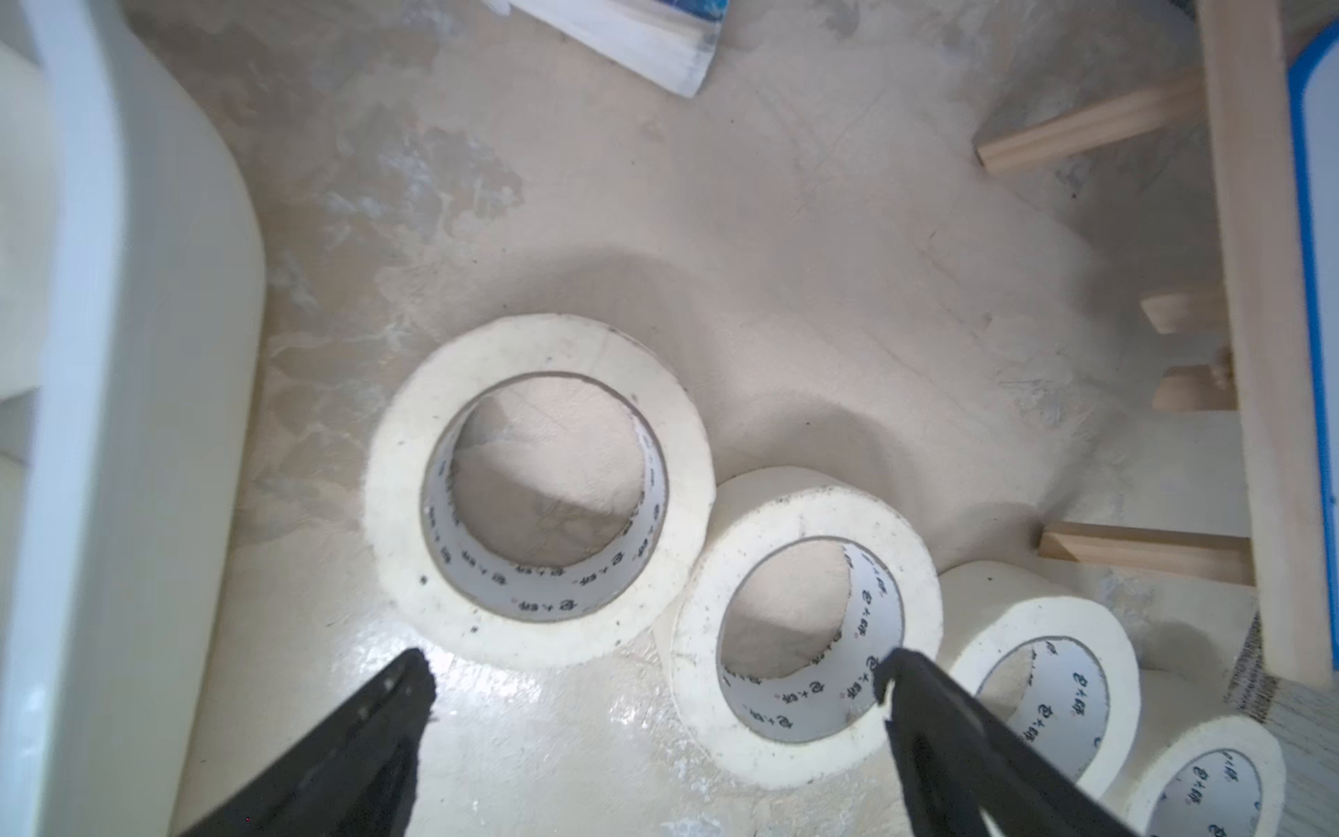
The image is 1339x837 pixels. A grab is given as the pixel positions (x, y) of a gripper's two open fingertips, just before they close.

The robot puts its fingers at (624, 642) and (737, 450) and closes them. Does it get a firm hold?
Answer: Yes

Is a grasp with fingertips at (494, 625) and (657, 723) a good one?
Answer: No

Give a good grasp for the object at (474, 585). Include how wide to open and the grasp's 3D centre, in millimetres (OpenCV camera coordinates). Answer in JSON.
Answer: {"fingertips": [[599, 478], [749, 593]], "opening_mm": 83, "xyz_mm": [7, 49, 199]}

